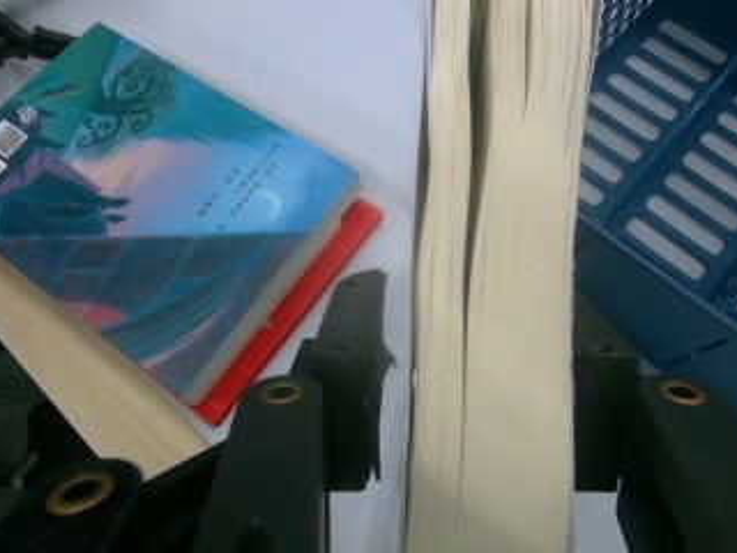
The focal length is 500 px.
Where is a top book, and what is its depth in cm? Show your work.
Location: (162, 206)
Edges: (57, 298), (220, 92)
Size in the image = √((220 - 57)² + (298 - 92)²) = 263 px
Physical size ≈ 16.5 cm
Distance from the camera = focal length · physical size / size in the image = 500 · 16.5 / 263 = 31.4 cm
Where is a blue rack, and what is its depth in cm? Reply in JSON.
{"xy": [735, 247], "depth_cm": 33.3}
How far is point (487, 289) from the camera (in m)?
0.073
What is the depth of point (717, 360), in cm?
25.9
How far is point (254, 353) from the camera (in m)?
0.315
